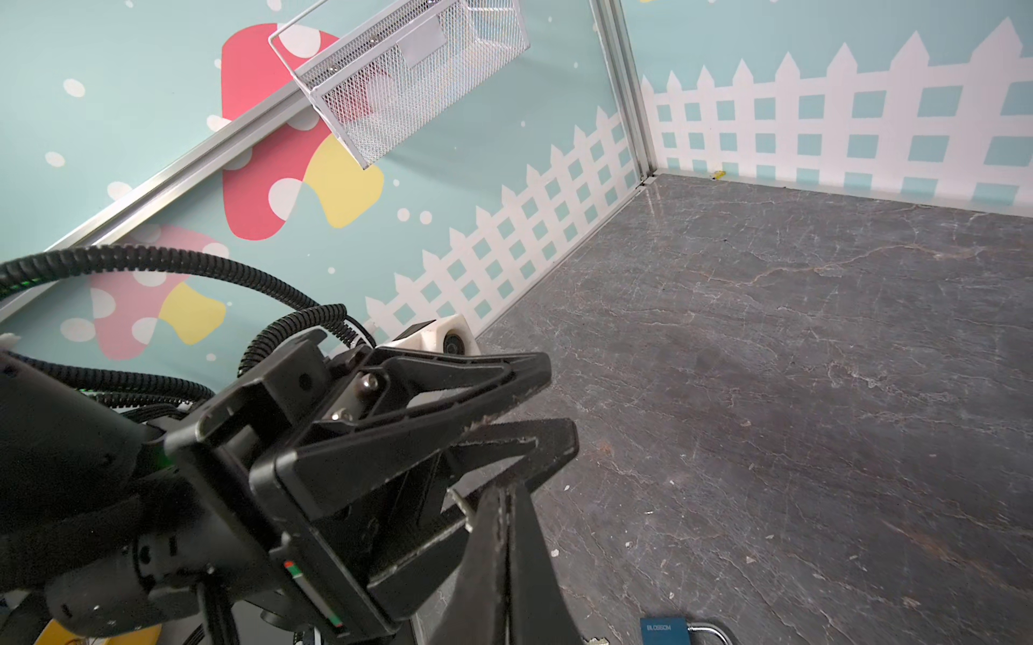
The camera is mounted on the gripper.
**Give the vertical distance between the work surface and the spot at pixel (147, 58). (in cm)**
51.0

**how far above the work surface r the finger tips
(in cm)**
29.4

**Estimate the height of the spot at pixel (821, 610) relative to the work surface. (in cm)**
0.0

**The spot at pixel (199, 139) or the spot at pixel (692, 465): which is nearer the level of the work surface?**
spot at pixel (692, 465)

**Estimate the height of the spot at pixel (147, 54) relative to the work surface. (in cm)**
51.2

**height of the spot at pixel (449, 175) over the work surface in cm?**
21.8

